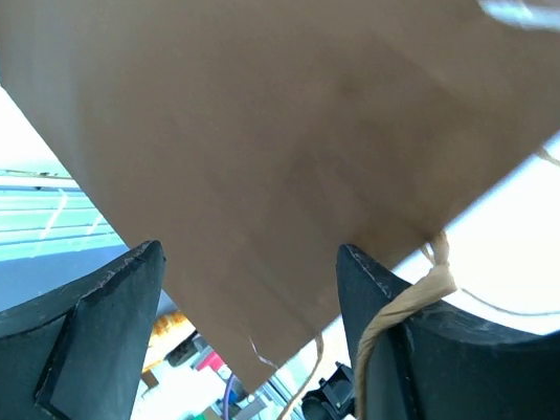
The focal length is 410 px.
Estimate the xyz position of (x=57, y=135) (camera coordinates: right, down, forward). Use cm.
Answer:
(-13.9, -4.6, 24.8)

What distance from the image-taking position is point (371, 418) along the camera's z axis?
4.09 inches

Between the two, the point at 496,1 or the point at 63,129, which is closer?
the point at 496,1

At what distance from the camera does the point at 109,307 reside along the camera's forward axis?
3.93 inches

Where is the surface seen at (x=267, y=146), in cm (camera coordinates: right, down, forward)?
(-0.4, -2.2, 13.9)

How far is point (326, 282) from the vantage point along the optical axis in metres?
0.15

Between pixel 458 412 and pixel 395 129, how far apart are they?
0.07 metres

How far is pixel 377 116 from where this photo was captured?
0.362 ft

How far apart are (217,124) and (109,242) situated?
47.4 centimetres

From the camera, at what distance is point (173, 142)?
171 millimetres

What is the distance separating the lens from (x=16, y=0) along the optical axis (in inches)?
8.44

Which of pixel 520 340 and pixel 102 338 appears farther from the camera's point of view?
pixel 102 338

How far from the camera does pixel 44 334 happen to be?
70mm

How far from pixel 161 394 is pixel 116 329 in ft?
9.08

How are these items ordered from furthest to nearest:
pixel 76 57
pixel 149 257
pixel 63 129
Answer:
pixel 63 129
pixel 76 57
pixel 149 257

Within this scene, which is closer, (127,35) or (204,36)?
(204,36)

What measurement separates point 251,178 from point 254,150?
0.01 m

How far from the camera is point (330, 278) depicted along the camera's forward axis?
14.5 cm

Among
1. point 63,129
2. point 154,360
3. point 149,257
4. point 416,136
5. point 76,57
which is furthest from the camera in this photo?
point 154,360

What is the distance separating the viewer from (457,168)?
102mm

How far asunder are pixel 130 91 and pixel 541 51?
15.2 centimetres

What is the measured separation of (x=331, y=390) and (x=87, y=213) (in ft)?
1.41

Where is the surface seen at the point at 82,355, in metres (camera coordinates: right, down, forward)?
(-0.042, 0.031, 0.085)
